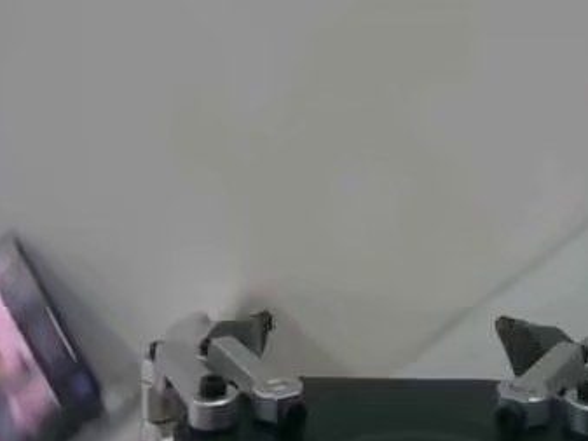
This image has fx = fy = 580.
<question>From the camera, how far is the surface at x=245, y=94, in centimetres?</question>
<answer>Depth: 69cm.</answer>
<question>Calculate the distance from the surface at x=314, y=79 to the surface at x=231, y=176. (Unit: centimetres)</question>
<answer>About 16cm, straight-line.</answer>
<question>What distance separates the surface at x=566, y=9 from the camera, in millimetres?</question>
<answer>Approximately 586mm.</answer>
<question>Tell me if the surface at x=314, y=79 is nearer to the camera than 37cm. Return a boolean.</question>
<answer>false</answer>
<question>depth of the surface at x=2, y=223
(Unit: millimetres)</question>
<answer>I'd say 804mm.</answer>
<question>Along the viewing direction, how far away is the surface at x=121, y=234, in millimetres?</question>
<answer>Somewhere near 769mm.</answer>
